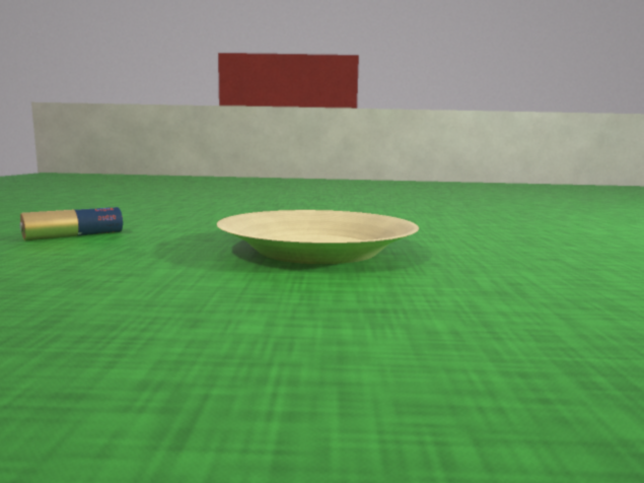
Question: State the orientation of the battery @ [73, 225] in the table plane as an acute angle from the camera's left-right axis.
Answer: 40 degrees

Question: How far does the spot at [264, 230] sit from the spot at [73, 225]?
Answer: 5.8 inches

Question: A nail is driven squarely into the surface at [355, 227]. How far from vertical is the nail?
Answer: 29 degrees

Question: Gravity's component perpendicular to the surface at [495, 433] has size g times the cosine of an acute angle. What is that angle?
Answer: 0 degrees

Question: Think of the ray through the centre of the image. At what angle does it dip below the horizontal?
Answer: 11 degrees

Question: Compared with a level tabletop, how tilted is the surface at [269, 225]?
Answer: 29 degrees

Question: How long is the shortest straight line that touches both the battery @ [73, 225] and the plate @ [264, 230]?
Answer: 3.8 inches

